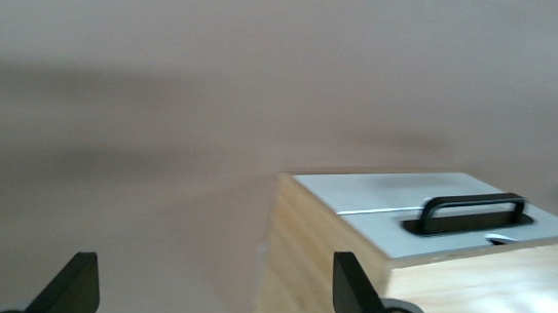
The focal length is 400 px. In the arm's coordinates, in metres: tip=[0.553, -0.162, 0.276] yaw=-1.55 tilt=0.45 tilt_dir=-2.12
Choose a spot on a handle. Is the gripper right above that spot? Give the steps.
Handle: at (472, 206)
Where the gripper would land: (128, 93)
Offset right in the image ~ 0.325 m
Offset up in the image ~ -0.129 m
Image right, in the arm's axes = (cos(yaw), sin(yaw)) = (cos(-1.55), sin(-1.55)) = (0.021, -1.000)
Image up, in the arm's axes = (-sin(yaw), cos(yaw)) = (1.000, 0.021)
Move = offset right * image right + offset up * image up = 0.325 * (0.021, -1.000) + (-0.129) * (1.000, 0.021) = (-0.122, -0.328) m
Goal = tip + move = (0.553, -0.162) + (-0.122, -0.328) = (0.431, -0.490) m
Length of the move = sqrt((-0.122)**2 + (-0.328)**2) = 0.350 m
Lined up (within 0.02 m)? 0.350 >= 0.02, so no
